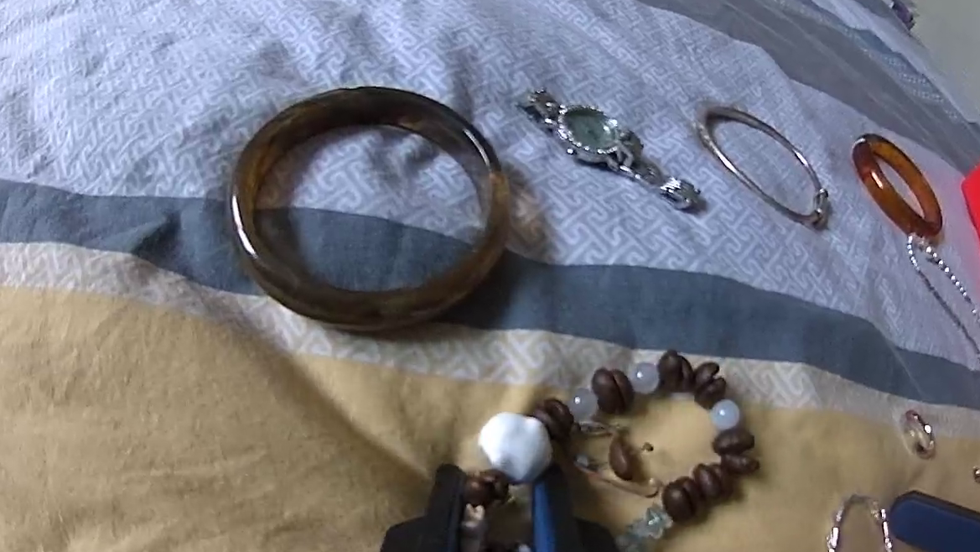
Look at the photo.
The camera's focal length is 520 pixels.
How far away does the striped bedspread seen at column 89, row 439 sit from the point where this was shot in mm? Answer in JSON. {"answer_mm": 83}
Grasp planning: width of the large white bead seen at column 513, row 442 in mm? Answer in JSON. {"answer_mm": 16}
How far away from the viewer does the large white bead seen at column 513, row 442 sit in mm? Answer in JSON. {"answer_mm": 106}
